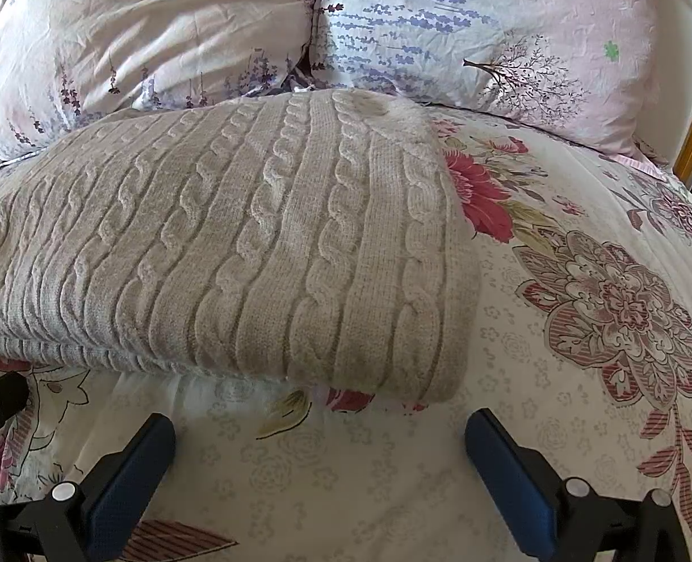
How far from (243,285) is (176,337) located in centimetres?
2.4

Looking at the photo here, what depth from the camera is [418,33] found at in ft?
0.86

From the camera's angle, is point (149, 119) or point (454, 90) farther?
point (454, 90)

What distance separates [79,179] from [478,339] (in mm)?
188

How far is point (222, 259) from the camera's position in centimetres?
10.1

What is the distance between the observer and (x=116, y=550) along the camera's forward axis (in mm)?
50

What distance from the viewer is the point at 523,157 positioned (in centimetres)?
26.3

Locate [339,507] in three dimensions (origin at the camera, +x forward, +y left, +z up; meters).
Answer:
(0.091, 0.001, -0.068)

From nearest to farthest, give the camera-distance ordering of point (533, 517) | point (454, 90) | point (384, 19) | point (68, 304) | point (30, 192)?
1. point (533, 517)
2. point (68, 304)
3. point (30, 192)
4. point (384, 19)
5. point (454, 90)

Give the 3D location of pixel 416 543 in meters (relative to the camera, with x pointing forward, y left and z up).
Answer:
(0.085, -0.024, -0.080)

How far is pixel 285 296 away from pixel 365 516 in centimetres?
7.1

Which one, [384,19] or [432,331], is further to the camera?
[384,19]

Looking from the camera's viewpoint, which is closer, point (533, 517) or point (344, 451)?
point (533, 517)

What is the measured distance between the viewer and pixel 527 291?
0.513 ft

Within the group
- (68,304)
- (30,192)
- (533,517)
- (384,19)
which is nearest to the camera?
(533,517)

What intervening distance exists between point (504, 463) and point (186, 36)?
1.201 ft

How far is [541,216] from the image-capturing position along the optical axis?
0.661 feet

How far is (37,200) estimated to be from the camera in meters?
0.11

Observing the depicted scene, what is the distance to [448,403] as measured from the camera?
0.387 feet

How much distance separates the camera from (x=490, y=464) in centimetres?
8.8

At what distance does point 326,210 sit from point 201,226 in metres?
0.04

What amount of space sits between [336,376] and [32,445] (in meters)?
0.13

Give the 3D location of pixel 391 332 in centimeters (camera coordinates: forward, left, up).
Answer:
(8.6, -1.1, -1.3)
